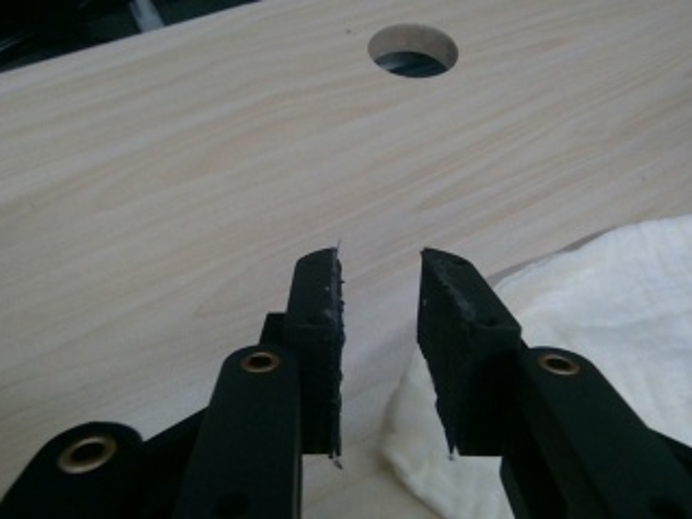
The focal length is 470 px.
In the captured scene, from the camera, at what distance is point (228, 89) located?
0.786ft

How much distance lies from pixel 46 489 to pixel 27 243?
0.565ft

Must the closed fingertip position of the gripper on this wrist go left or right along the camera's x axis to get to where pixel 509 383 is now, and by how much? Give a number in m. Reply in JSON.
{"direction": "right", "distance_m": 0.019}

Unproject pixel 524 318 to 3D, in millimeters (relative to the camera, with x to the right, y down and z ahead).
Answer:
(67, 22, 177)

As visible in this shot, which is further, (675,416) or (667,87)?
(667,87)

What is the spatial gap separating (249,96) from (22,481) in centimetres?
21.5

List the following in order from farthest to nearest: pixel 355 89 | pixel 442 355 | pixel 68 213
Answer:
pixel 355 89 → pixel 68 213 → pixel 442 355

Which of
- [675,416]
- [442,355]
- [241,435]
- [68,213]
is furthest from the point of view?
[68,213]

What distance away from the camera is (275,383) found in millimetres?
67

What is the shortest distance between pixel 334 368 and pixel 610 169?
19.5 cm

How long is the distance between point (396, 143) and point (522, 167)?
0.06 m

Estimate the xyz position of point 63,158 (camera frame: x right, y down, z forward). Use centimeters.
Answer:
(-13.0, -4.6, 21.3)

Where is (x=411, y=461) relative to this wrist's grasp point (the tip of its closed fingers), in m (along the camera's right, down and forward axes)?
(0.013, 0.057, 0.036)

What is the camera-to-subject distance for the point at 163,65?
0.25 m

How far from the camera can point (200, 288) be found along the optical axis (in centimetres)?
18.0

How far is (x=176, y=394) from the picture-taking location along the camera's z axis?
15.9 centimetres

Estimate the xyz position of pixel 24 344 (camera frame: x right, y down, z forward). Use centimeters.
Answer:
(-11.6, 3.1, 16.7)

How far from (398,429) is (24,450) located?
0.12 metres

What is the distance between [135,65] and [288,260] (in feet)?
0.49

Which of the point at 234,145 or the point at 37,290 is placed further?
the point at 234,145

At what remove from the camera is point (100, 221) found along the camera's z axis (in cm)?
19.6

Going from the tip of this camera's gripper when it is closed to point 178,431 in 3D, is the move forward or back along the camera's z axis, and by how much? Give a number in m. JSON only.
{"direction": "back", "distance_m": 0.046}

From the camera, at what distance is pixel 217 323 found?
17.3cm

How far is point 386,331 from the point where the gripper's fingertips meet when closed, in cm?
6.2

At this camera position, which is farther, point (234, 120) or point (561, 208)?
point (234, 120)

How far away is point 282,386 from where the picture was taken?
2.63 inches

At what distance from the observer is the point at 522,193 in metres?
0.21
